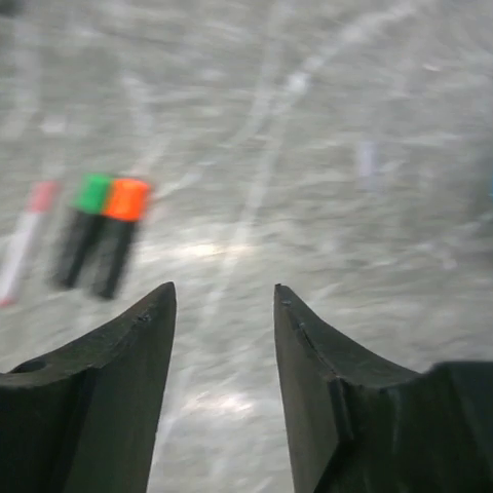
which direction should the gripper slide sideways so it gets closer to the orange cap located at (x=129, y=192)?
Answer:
left
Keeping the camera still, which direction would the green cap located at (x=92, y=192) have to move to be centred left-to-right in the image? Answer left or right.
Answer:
right
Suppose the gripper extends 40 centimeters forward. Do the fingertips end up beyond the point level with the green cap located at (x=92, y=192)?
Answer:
Yes.
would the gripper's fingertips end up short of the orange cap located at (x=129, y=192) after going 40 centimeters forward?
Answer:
No.
